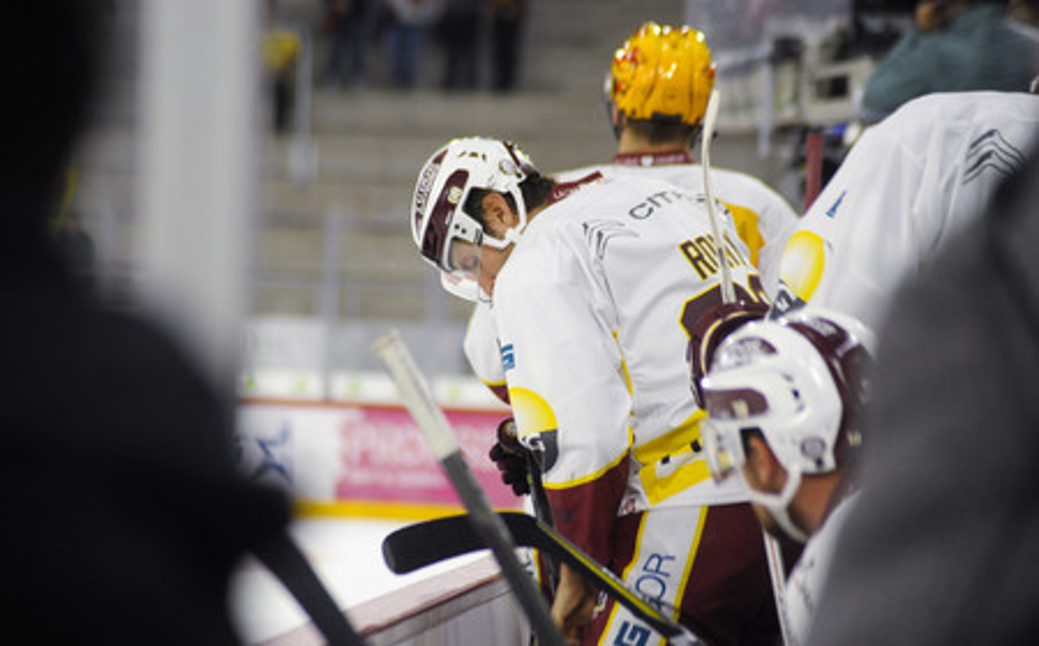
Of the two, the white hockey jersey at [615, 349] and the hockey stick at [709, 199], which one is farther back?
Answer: the white hockey jersey
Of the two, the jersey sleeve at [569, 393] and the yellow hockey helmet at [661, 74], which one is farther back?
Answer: the yellow hockey helmet
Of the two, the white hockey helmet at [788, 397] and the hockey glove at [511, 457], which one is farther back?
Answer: the hockey glove
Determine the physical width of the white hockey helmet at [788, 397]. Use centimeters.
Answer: Close to 21.5 centimeters.
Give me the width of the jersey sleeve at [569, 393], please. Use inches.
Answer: 7.8 inches, roughly.
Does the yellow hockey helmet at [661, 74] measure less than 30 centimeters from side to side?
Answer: Yes.
